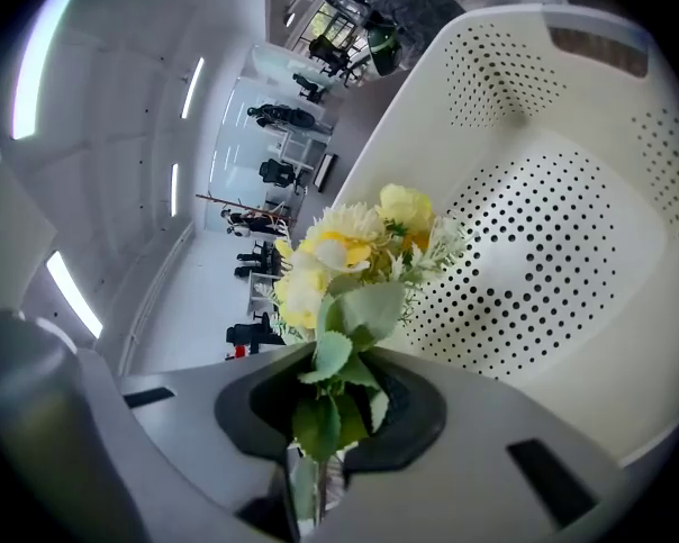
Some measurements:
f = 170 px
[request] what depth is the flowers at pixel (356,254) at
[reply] Looks like 103 mm.
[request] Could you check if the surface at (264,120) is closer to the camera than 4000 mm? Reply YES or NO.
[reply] YES.
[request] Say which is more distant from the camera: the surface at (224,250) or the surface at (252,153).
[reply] The surface at (224,250) is the farther one.
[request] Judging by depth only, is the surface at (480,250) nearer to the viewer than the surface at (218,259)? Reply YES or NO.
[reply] YES.
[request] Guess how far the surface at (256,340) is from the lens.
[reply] I'd say 276 mm.
